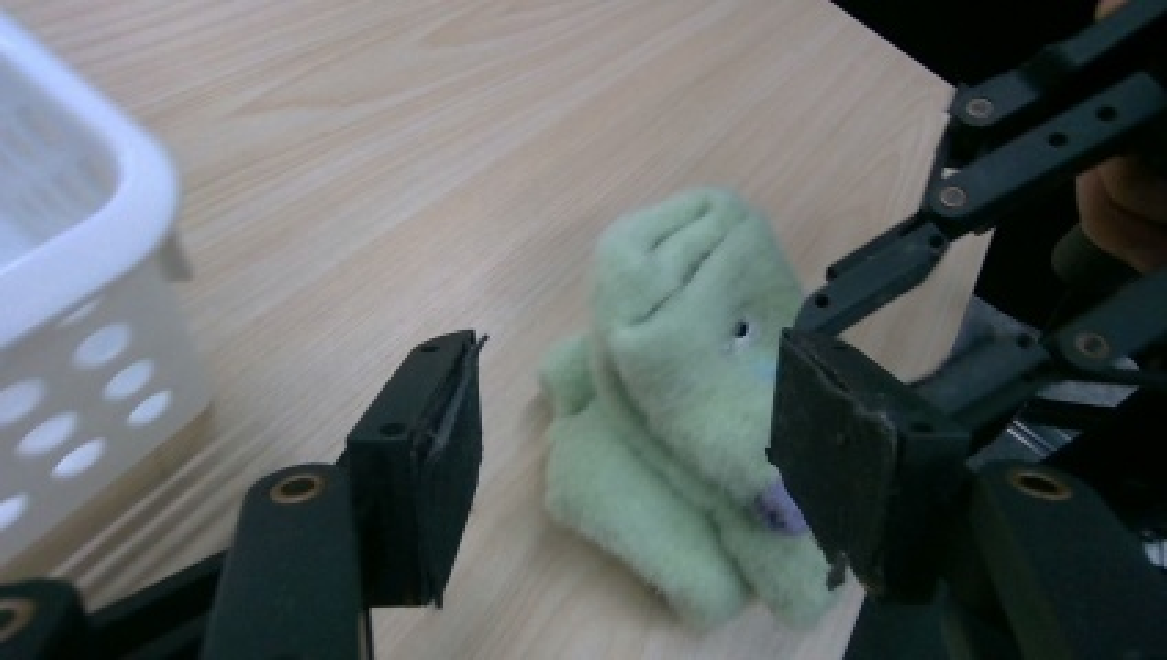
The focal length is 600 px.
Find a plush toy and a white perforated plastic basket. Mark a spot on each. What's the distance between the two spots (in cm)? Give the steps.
Plush toy: at (667, 488), depth ~ 15.1 cm
White perforated plastic basket: at (103, 383), depth ~ 10.9 cm
Gap across the image ~ 11.4 cm
Depth gap = 15.1 - 10.9 = 4.2 cm
Total distance = sqrt(gap across the image**2 + depth gap**2) = sqrt(11.4**2 + 4.2**2) = 12.1 cm
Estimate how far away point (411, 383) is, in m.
0.080
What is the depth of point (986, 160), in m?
0.131
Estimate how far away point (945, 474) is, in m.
0.067
